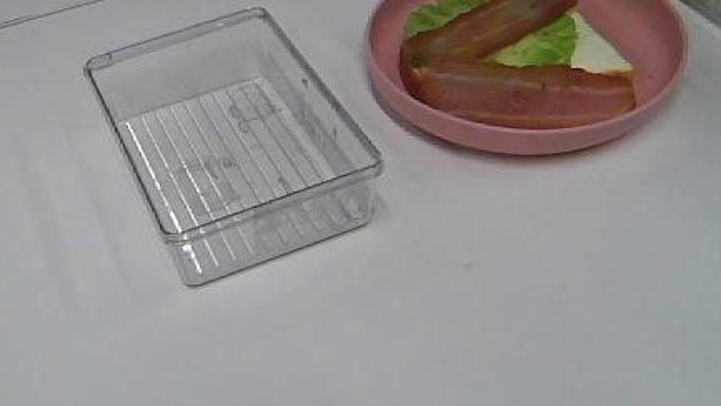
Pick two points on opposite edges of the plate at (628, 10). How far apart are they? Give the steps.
Real size ≈ 20.2 cm
Edge pixels: (370, 53), (686, 53)
Size in the image = 686 - 370 = 316 px
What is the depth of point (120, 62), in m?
0.561
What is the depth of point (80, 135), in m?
0.579
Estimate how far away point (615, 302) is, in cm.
44.2
